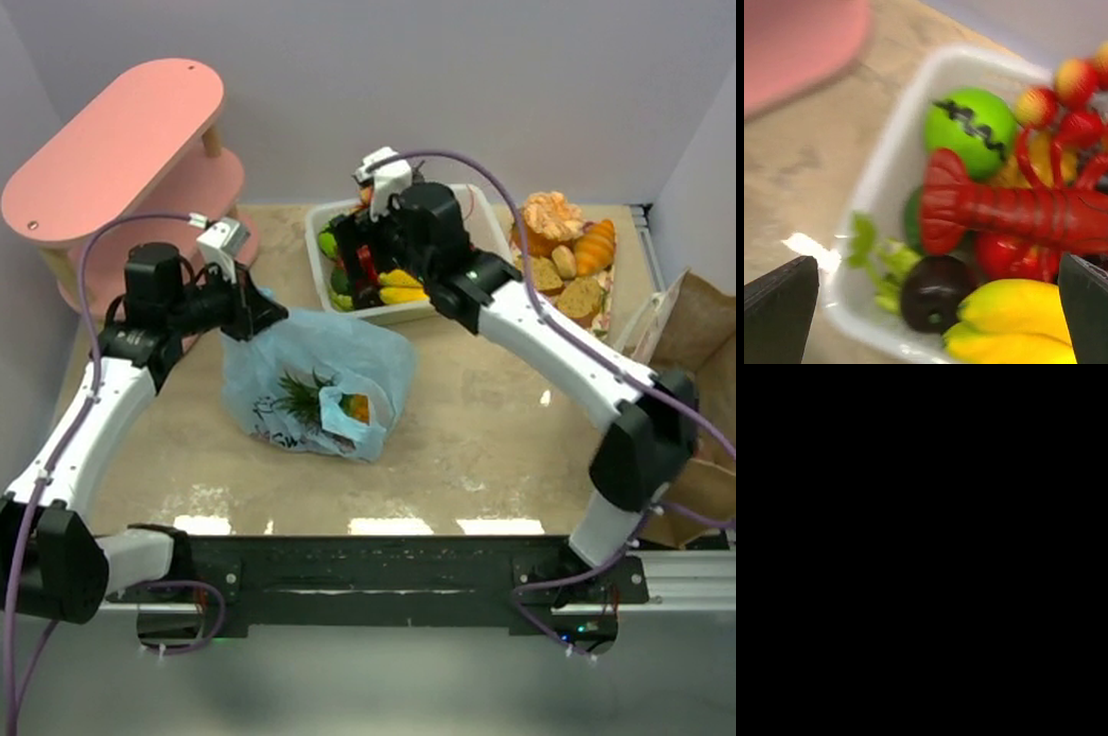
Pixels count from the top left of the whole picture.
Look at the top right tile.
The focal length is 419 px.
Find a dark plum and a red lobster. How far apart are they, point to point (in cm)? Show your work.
Dark plum: pixel (932, 291), depth ≈ 29.8 cm
Red lobster: pixel (1038, 211), depth ≈ 30.1 cm
Gap across the image ≈ 9.5 cm
Depth gap = 30.1 − 29.8 = 0.3 cm
Total distance = √(gap across the image² + depth gap²) = √(9.5² + 0.3²) = 9.5 cm
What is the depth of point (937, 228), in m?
0.315
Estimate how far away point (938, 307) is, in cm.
29.9
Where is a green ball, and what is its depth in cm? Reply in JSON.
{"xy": [969, 132], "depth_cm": 32.7}
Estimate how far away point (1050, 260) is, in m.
0.329
